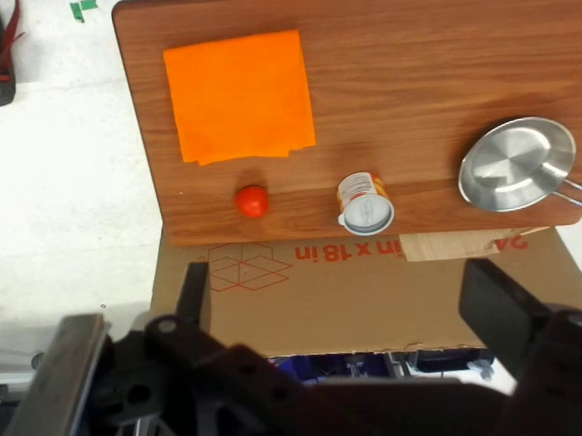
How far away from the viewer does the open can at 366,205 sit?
about 56.3 centimetres
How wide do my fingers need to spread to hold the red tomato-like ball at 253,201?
about 4.6 centimetres
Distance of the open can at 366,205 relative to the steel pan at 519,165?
about 19.7 centimetres
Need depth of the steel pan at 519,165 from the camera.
about 57.0 centimetres
